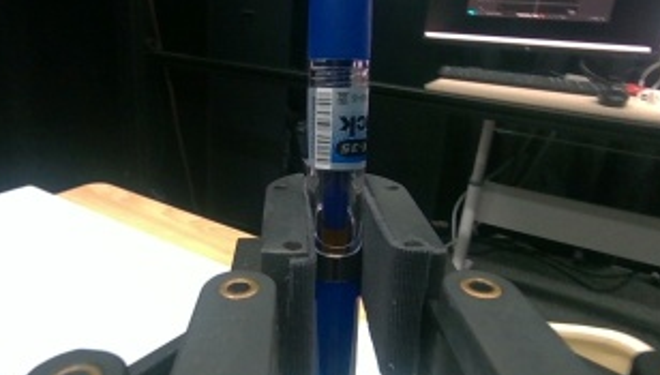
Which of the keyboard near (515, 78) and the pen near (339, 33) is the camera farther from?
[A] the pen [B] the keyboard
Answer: [B] the keyboard
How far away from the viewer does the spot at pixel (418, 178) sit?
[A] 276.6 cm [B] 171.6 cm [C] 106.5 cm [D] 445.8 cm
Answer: [B] 171.6 cm
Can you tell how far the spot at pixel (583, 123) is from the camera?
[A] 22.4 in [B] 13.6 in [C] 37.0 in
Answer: [C] 37.0 in
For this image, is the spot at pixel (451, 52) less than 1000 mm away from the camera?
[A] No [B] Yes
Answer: [A] No
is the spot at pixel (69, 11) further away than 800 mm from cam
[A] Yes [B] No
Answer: [A] Yes
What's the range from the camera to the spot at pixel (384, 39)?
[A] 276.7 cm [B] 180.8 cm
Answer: [B] 180.8 cm
